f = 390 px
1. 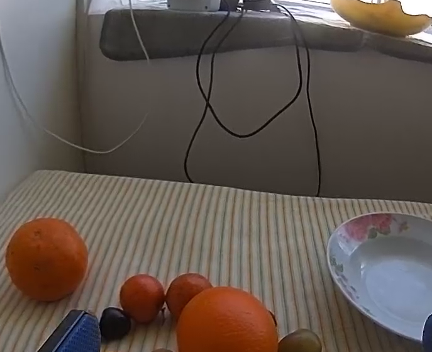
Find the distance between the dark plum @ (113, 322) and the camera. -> Estimated at 262 mm.
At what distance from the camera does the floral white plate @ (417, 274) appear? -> Approximately 325 mm.
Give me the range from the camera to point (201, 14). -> Point (201, 14) sits about 554 mm away.
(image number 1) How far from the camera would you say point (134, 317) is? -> Estimated at 275 mm.
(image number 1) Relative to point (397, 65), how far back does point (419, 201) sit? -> 99 mm, approximately.
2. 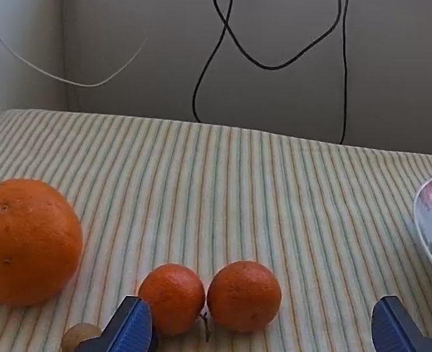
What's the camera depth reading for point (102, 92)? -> Around 531 mm.
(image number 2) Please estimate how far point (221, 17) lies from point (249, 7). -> 38 mm or so.
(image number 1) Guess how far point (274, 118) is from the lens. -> 608 mm, roughly.
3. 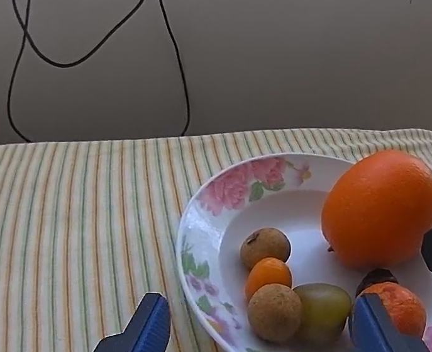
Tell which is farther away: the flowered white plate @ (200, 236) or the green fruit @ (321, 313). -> The flowered white plate is farther.
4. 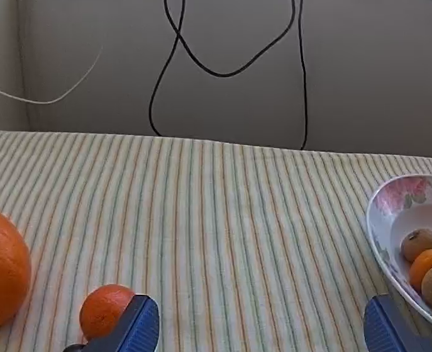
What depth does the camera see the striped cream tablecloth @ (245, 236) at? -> 263 mm or so.
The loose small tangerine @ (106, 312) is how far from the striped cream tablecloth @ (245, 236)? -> Approximately 119 mm.
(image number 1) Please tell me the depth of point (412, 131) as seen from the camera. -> 590 mm, roughly.
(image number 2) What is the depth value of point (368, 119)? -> It's roughly 542 mm from the lens.
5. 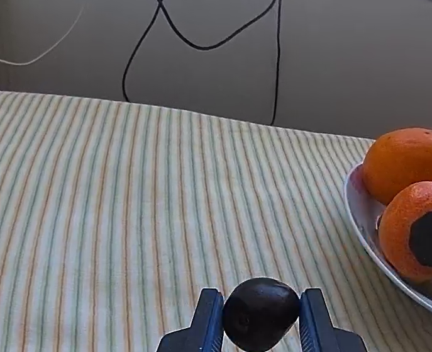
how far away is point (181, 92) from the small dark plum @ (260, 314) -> It comes to 460 mm.
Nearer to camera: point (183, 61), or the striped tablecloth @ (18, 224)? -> The striped tablecloth @ (18, 224) sits closer.
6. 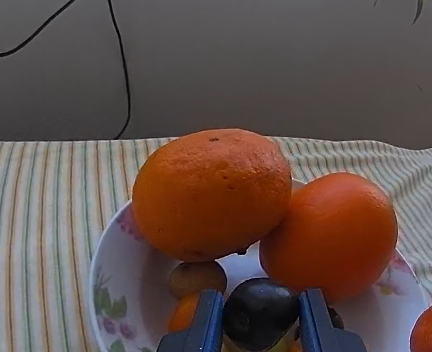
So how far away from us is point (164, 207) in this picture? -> Roughly 153 mm from the viewpoint.
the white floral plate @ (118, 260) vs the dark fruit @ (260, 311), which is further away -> the white floral plate
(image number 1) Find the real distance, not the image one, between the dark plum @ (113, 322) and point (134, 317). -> It's about 19 mm.
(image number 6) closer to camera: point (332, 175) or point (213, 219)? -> I'd say point (213, 219).
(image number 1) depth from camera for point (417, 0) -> That's 1134 mm.
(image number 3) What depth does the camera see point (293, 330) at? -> It's roughly 160 mm from the lens.
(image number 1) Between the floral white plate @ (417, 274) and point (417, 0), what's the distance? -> I'd say 1200 mm.
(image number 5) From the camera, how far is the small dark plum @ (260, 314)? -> 107 mm or so.
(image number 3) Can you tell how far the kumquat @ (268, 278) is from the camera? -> Looks like 183 mm.
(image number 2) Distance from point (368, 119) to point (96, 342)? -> Close to 537 mm.
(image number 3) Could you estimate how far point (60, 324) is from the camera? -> The camera is 181 mm from point (60, 324).
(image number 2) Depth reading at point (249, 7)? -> Roughly 456 mm.
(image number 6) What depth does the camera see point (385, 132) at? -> Close to 637 mm.
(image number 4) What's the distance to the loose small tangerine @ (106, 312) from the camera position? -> Depth: 172 mm.
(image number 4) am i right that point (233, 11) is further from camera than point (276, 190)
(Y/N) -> Y
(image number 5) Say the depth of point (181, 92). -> The depth is 535 mm.
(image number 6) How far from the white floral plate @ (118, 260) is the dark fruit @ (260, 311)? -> roughly 89 mm
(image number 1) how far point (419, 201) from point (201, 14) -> roughly 503 mm
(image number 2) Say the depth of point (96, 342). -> 88 mm from the camera.
